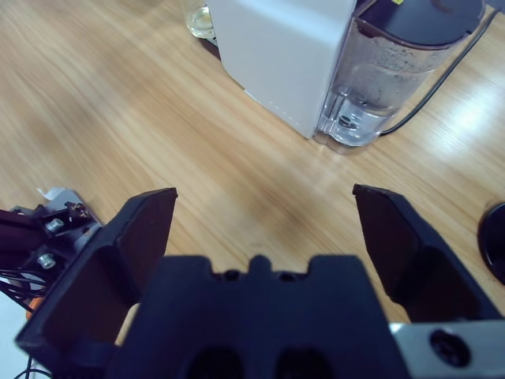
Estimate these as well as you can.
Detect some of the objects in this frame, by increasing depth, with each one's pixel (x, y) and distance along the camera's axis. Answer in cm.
- black round object: [434, 24]; 15.6 cm
- white coffee machine: [338, 71]; 21.0 cm

